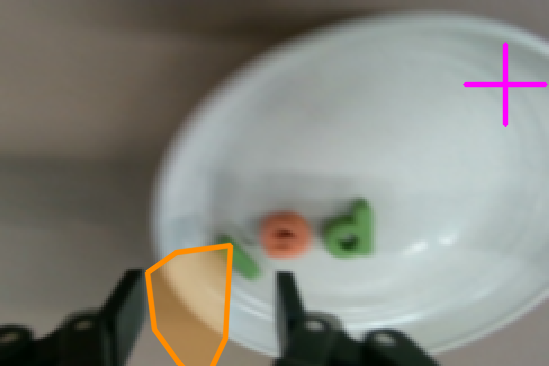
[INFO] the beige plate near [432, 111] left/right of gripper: right
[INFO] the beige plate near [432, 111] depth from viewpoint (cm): 16
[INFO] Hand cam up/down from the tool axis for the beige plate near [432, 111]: up
